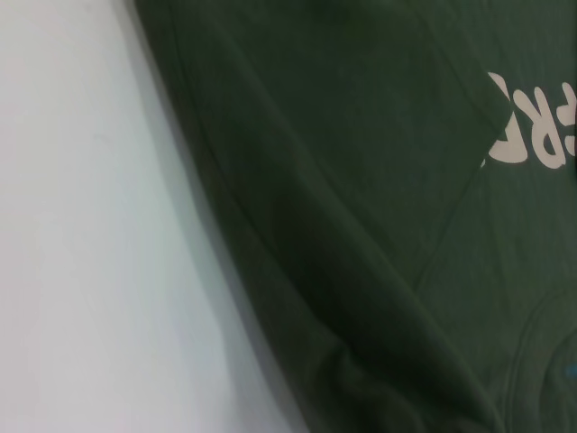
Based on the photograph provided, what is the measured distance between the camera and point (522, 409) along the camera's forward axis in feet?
0.828

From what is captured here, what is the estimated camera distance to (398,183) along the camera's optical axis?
247 mm

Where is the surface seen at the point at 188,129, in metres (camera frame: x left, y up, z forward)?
(0.034, 0.032, 0.197)

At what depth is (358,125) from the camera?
0.792 feet

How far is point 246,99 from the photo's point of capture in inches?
7.98

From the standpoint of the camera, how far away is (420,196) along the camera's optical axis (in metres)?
0.253

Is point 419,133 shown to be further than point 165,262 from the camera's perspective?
Yes

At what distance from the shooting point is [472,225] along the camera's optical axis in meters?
0.267

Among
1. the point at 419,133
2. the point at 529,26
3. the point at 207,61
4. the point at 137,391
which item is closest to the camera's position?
the point at 137,391

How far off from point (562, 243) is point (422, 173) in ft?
0.348

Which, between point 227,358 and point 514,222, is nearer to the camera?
point 227,358

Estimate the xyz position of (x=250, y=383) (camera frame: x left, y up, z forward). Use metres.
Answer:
(0.011, -0.055, 0.187)

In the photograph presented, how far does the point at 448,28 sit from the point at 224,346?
21.3cm

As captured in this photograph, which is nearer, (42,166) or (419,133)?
(42,166)

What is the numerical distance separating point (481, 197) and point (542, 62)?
0.124m

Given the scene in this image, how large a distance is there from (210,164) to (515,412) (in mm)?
176

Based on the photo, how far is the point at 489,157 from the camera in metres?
0.289

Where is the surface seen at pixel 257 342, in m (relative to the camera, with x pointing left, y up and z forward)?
(0.009, -0.043, 0.192)

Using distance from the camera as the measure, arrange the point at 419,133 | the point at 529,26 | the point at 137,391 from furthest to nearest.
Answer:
the point at 529,26 → the point at 419,133 → the point at 137,391

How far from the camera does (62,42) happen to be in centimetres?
18.1

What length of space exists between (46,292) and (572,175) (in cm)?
29.7

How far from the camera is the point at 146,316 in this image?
0.173 metres

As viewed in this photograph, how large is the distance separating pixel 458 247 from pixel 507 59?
0.132 metres
